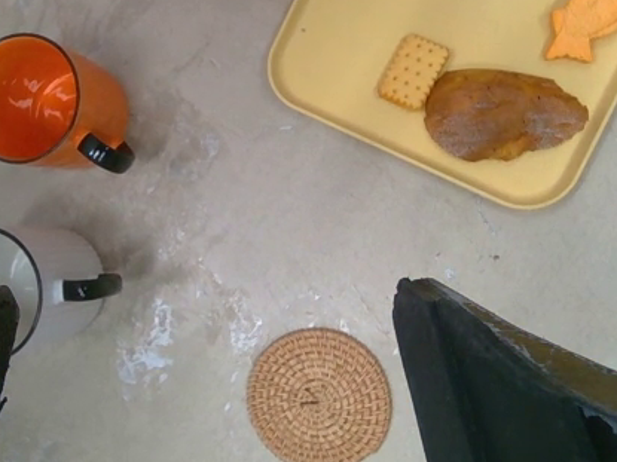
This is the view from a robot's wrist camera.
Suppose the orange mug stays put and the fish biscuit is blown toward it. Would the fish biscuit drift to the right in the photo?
no
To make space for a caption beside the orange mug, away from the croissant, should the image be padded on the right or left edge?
left
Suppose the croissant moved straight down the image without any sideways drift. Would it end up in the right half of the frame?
yes
